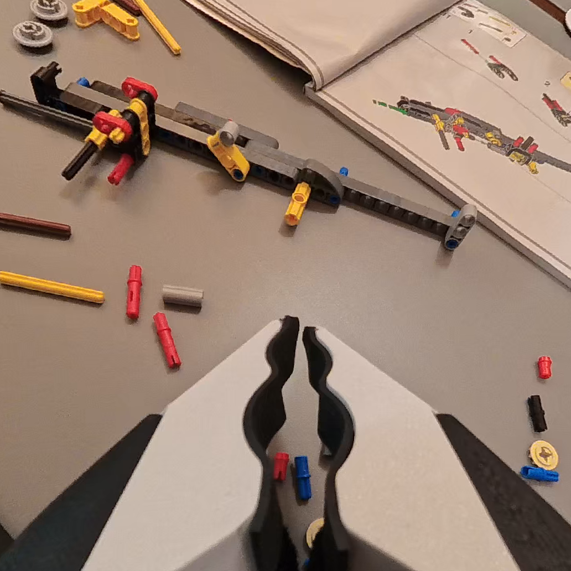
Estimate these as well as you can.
Q: From where the camera sits, does the surface at (322, 557) lie nearer than the surface at (8, 381)?
A. Yes B. No
A: A. Yes
Q: checking depth order, the surface at (368, 171) or the surface at (32, 306) nearer the camera?
A. the surface at (32, 306) B. the surface at (368, 171)
A: A. the surface at (32, 306)
Q: Figure out whether the surface at (480, 247) or the surface at (152, 330) is nearer the camera.
A. the surface at (480, 247) B. the surface at (152, 330)
A: B. the surface at (152, 330)
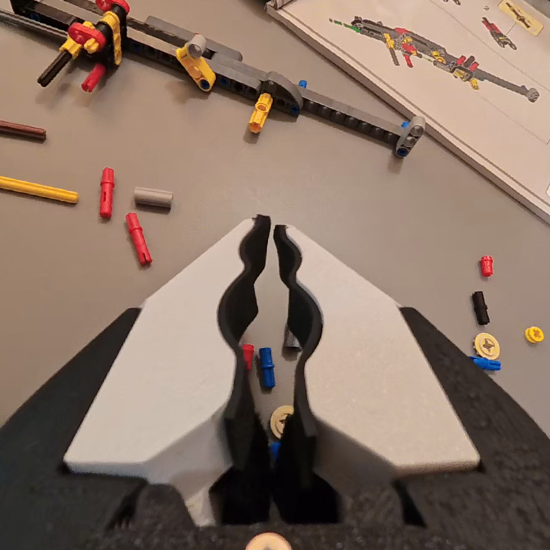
Q: From where the camera sits, does the surface at (155, 441) lie nearer than the surface at (445, 175)?
A. No B. Yes
A: B. Yes
Q: checking depth order, the surface at (73, 323) or the surface at (138, 461) nearer the camera?
A. the surface at (73, 323) B. the surface at (138, 461)
A: B. the surface at (138, 461)
Q: Figure out whether the surface at (427, 27) or the surface at (9, 443) is nearer the camera.
A. the surface at (427, 27) B. the surface at (9, 443)
A: B. the surface at (9, 443)
